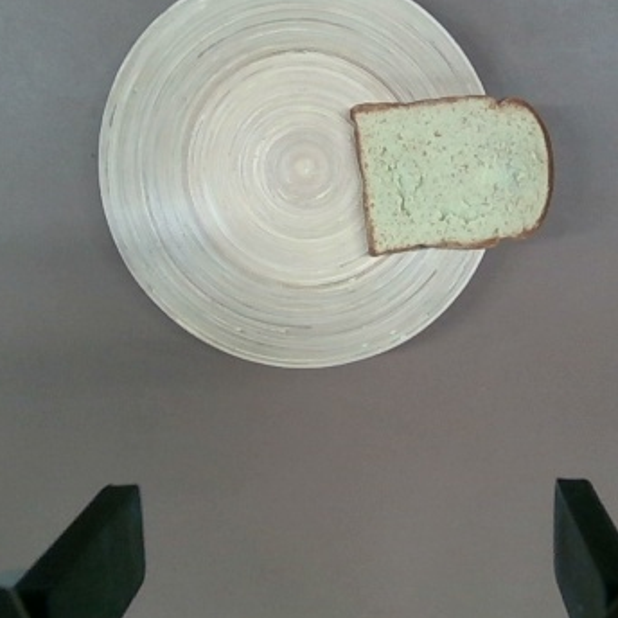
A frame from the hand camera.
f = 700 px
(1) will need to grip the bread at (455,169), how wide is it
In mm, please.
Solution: 141 mm
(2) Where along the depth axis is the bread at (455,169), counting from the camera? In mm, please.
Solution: 506 mm
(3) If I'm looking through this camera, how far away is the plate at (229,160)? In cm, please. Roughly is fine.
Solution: 55 cm
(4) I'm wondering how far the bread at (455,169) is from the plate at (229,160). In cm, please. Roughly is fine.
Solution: 18 cm
